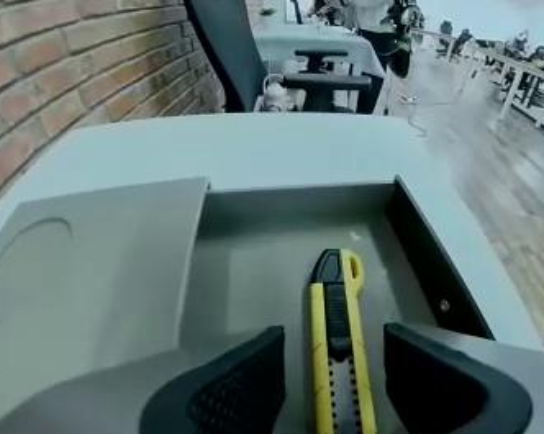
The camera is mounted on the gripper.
Identify the one closer to the camera: point [467, 256] or point [426, 171].
a: point [426, 171] b: point [467, 256]
b
So how far is the open grey box seen at [282, 212] from point [325, 338]?
a: 43 mm b: 455 mm c: 94 mm d: 207 mm
c
How far does the open grey box seen at [282, 212] lie from the point of view of this shot?
a: 60 mm b: 86 mm c: 181 mm d: 125 mm
c
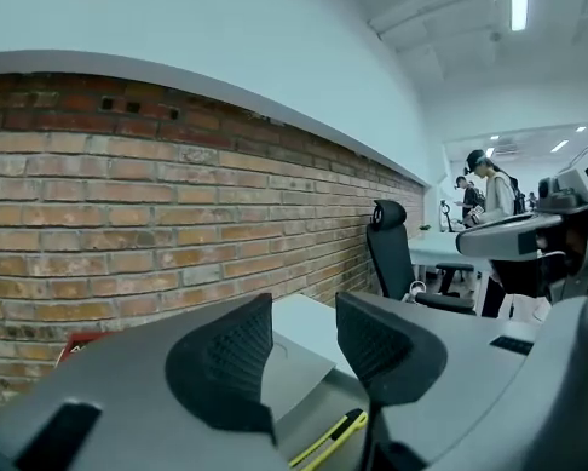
Identify the one closer to the camera: point [451, 273] or point [278, 79].
a: point [278, 79] b: point [451, 273]
a
So how far is point [451, 273] from point [266, 276]?
a: 1841 mm b: 1114 mm c: 674 mm
b
How far does point [344, 143] lie from the point of view of this shot?
a: 430 mm b: 777 mm
b
